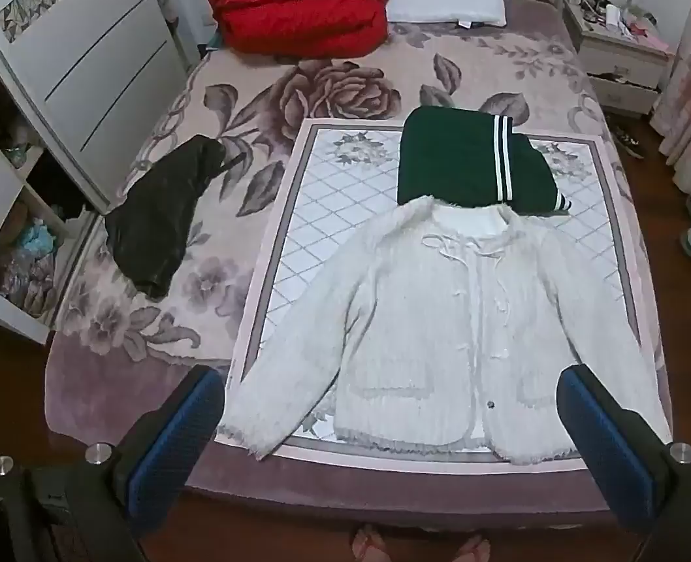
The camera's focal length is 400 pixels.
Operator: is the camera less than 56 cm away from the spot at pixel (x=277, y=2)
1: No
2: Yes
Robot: 1
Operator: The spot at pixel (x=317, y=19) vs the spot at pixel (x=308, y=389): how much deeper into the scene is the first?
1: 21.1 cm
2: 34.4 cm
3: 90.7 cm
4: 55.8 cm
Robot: 2
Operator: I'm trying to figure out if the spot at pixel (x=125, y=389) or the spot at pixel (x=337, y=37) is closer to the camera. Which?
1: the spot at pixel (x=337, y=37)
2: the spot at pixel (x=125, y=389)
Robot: 2
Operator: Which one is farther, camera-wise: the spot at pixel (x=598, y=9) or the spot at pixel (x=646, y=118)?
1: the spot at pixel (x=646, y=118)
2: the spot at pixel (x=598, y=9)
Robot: 1
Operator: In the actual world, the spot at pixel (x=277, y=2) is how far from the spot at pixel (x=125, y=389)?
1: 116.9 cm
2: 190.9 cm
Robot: 1
